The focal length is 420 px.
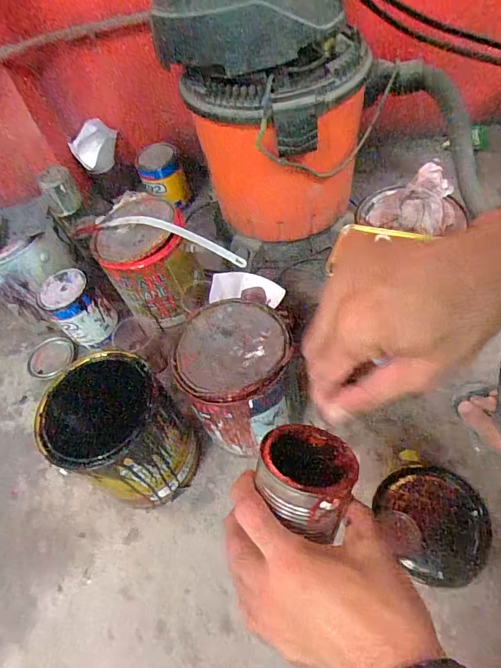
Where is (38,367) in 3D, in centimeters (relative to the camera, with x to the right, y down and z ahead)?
(-39.4, 6.2, 78.0)

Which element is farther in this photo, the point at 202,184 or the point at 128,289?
the point at 202,184

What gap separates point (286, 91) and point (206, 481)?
1.901 ft

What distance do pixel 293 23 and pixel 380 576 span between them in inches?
24.02

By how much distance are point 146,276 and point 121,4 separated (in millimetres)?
523

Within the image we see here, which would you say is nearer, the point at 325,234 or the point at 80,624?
the point at 80,624

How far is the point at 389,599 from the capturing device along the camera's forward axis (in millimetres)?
244

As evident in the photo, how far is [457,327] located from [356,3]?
0.58 m

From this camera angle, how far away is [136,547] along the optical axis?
1.956 feet

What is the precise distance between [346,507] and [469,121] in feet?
3.07

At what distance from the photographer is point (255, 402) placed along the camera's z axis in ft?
1.69

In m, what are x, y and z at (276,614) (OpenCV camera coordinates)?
(0.016, 0.176, 0.263)

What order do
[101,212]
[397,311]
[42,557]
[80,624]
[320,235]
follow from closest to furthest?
[397,311] < [80,624] < [42,557] < [320,235] < [101,212]

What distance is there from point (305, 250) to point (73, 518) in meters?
0.62

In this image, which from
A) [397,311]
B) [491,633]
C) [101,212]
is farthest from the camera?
[101,212]

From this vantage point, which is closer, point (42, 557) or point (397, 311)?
point (397, 311)

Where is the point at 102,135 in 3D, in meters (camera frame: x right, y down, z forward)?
(-0.331, -0.446, 0.941)

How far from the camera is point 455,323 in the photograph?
0.22m

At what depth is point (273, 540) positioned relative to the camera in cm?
27.2

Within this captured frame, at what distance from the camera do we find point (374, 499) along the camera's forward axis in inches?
23.36

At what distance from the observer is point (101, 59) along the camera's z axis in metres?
0.82

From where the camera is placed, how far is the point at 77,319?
0.74 metres

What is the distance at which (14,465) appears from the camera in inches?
26.95
